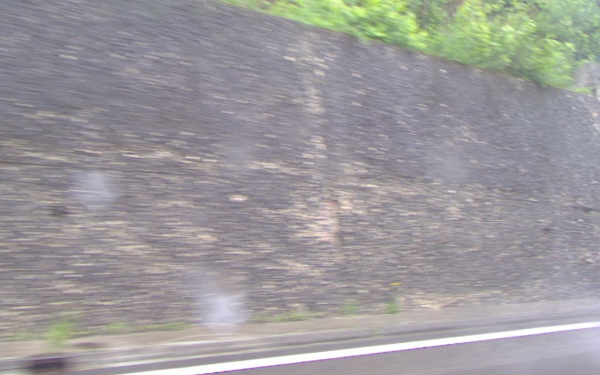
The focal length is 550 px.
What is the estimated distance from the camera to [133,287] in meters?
6.94

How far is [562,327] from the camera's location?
27.9 ft

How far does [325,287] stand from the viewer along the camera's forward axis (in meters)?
8.78

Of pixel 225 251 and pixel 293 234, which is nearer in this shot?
pixel 225 251

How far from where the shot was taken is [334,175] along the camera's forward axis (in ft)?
32.0

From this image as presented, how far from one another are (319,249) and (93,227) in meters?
3.68

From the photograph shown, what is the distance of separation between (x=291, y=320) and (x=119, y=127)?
3669 mm

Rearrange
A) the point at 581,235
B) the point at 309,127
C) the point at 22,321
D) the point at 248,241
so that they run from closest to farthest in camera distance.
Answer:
the point at 22,321 < the point at 248,241 < the point at 309,127 < the point at 581,235

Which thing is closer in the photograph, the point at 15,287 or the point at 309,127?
the point at 15,287

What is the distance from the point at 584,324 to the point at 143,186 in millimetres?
6781

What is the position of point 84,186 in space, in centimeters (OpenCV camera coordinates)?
(-284, -2, 694)

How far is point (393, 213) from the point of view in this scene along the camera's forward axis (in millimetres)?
10394

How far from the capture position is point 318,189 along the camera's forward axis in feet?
30.8

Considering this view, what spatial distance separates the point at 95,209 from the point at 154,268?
1082 millimetres

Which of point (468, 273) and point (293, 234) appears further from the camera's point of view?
point (468, 273)

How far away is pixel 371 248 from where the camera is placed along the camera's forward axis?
969 centimetres

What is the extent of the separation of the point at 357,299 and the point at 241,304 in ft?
7.30

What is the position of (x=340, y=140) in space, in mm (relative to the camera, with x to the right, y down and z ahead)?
(695, -804, 10071)

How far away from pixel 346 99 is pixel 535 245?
217 inches

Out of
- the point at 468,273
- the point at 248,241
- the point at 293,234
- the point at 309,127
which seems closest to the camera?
the point at 248,241

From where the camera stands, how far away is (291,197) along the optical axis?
9.04 m

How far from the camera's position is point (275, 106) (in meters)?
9.43

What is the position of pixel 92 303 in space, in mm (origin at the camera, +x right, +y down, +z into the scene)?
(-2587, 1395, 6528)
